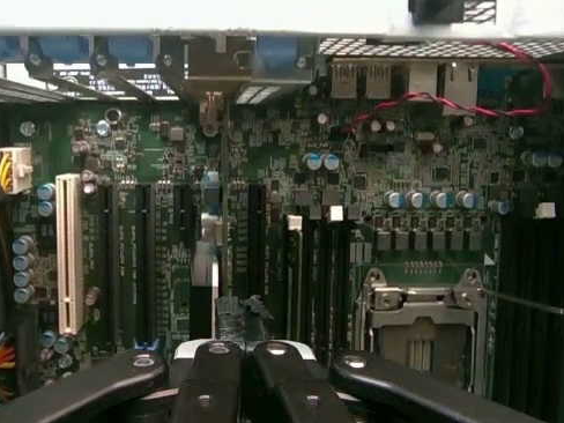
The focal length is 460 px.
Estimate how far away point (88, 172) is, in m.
0.24
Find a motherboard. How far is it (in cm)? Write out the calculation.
Location: (346, 214)
Edge pixels: (15, 215), (501, 229)
Size in the image = sqrt((501 - 15)^2 + (229 - 215)^2) = 486 px
Real size ≈ 27.4 cm
Distance from the camera = focal length * real size / size in the image = 460 * 27.4 / 486 = 25.9 cm
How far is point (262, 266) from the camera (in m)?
0.25
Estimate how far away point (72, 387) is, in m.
0.09
